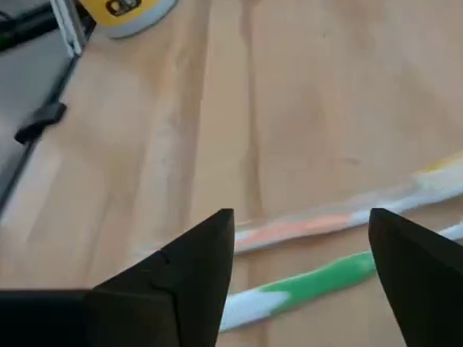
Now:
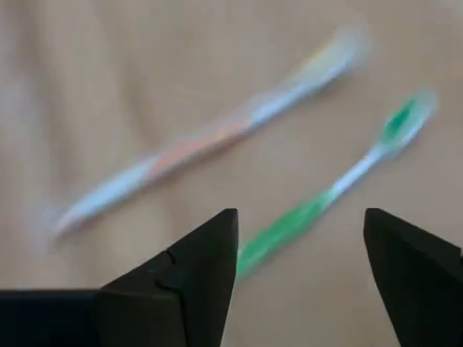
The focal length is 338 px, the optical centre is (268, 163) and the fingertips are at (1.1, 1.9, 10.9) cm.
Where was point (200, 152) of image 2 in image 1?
[291, 236]
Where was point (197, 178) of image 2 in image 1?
[283, 258]
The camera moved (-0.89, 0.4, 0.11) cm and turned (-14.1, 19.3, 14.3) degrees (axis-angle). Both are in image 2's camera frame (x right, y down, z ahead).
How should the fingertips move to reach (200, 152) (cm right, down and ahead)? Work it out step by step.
Match in image 1: (291, 236)
Lens distortion: small
Corrected for the turn = (291, 236) rotated by (14.1, -19.3, -14.3) degrees = (184, 159)
Parallax in x = 184 - 200 = -16 px
Pixels from centre = 184 - 268 = -84 px
Depth = (focal length × move right - pixels from centre × move ahead) / parallax = (338 × (-0.89) - (-84) × 0.11) / (-16) = (-300.82 - (-9.24)) / (-16) = -291.58 / (-16) = 18.2 cm
Right of the camera = (x - centre x) × depth / focal length = (200 - 268) × 18.2 / 338 = -3.7 cm
Down from the camera = (y - centre y) × depth / focal length = (152 - 163) × 18.2 / 338 = -0.6 cm
Offset = (right, down, depth) - fingertips = (-3.7, -0.6, 18.2) - (1.1, 1.9, 10.9) = (-4.8, -2.5, 7.3) cm
If I closed now, would that point be between the fingertips? no
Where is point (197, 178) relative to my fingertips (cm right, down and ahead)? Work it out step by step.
Match in image 1: (283, 258)
Lens distortion: small, but the parallax is too slight for a reliable depth
Estimated depth ≈ 17.6 cm
Right of the camera = (x - centre x) × depth / focal length = (197 - 268) × 17.6 / 338 = -3.7 cm
Down from the camera = (y - centre y) × depth / focal length = (178 - 163) × 17.6 / 338 = 0.8 cm
Offset = (right, down, depth) - fingertips = (-3.7, 0.8, 17.6) - (1.1, 1.9, 10.9) = (-4.8, -1.1, 6.7) cm
If I closed now, would that point be between the fingertips? no
